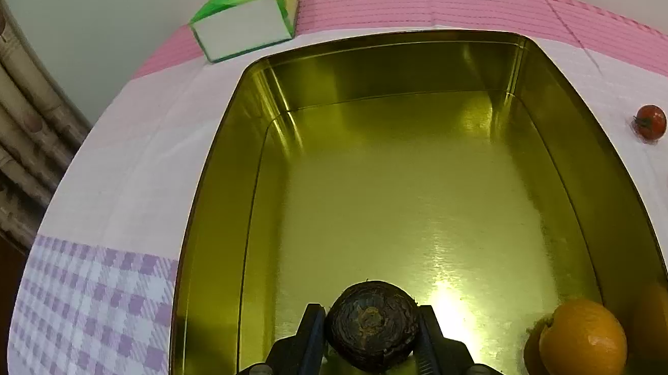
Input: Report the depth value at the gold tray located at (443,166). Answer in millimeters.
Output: 163 mm
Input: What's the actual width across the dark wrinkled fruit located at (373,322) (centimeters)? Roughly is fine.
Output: 3 cm
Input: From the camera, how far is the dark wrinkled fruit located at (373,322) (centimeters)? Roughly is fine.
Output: 11 cm
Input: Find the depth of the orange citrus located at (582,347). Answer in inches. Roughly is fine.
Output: 3 in
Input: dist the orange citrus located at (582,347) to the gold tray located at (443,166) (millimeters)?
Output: 113 mm
